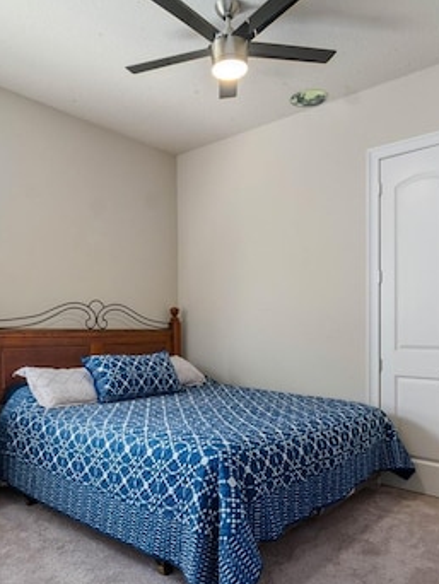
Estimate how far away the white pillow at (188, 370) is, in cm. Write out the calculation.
Opposite edges: (170, 356), (201, 384)
Physical size ≈ 35.0 cm
Apparent size = √((201 - 170)² + (384 - 356)²) = 42 px
Focal length ≈ 490 px
Distance = focal length × physical size / apparent size = 490 × 35.0 / 42 = 408.3 cm
